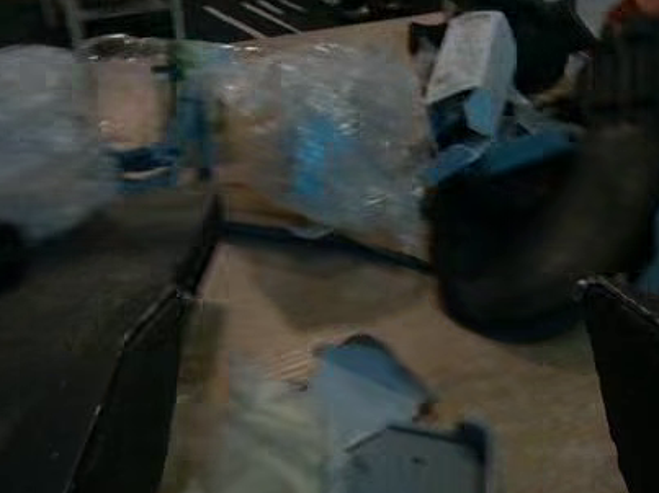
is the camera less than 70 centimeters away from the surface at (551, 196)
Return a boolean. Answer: true
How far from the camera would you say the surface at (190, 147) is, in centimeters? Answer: around 33.3 centimeters
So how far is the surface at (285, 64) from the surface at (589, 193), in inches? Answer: around 6.0 inches
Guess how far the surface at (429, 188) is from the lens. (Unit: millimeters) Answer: around 321 millimeters
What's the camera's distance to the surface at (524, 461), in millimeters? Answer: around 210 millimeters
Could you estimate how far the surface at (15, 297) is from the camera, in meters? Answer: around 0.217 meters
